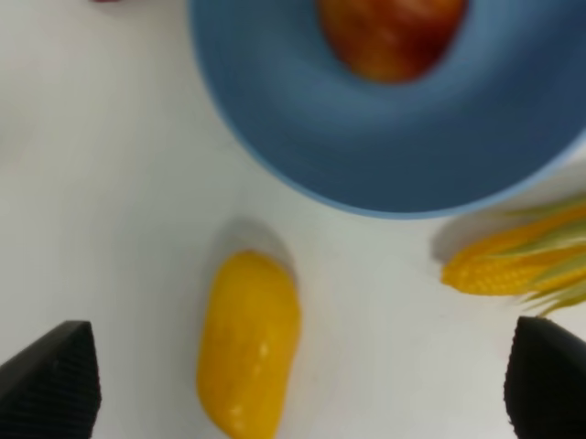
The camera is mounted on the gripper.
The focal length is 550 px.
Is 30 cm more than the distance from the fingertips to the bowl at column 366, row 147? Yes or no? Yes
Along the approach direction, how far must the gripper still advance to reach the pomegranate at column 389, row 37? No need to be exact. 19 cm
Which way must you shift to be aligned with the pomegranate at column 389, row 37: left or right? Right
